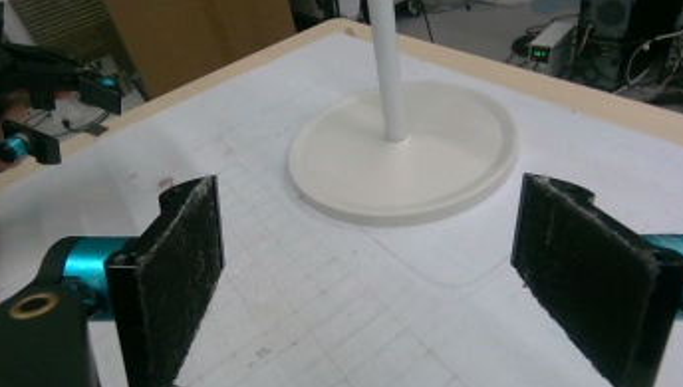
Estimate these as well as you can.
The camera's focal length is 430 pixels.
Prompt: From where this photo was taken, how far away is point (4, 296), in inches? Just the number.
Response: 13.9

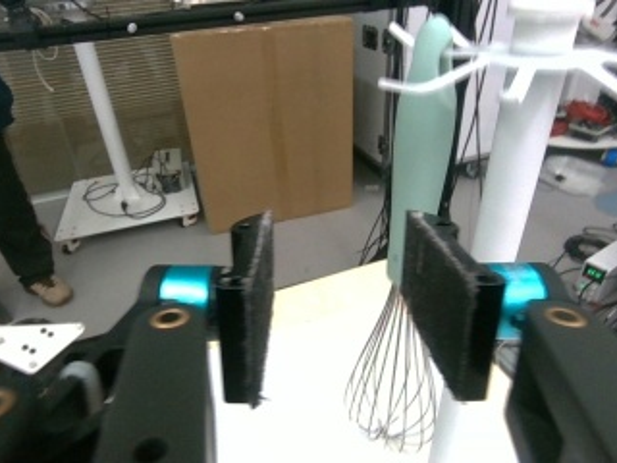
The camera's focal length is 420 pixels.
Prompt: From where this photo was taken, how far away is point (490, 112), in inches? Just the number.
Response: 89.5

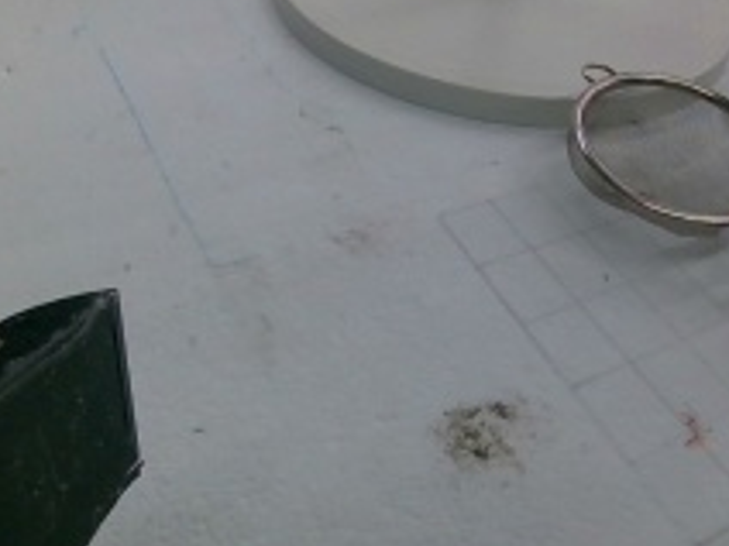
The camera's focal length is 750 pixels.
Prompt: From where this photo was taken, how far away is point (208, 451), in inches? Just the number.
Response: 6.9

